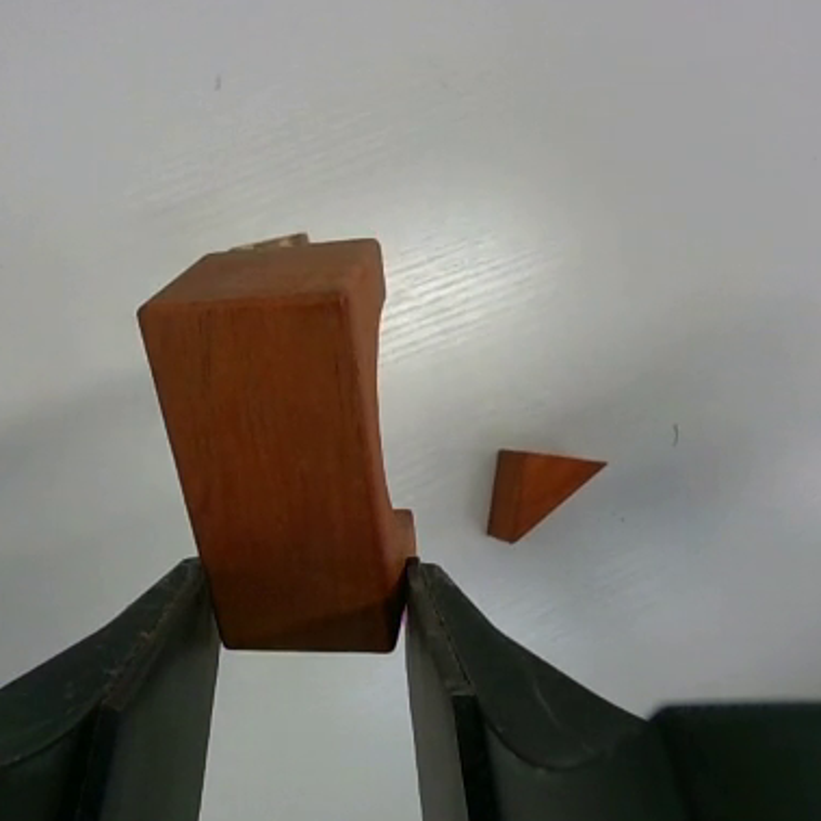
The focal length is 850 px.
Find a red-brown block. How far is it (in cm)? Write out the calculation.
Location: (276, 440)
Edges: (176, 462), (380, 440)
Span in the image = sqrt((380 - 176)^2 + (462 - 440)^2) = 205 px
Physical span: about 3.0 cm
Depth = focal length * physical span / span in the image = 850 * 3.0 / 205 = 12.4 cm
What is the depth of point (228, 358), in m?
0.12
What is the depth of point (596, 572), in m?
0.42
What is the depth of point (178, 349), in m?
0.12
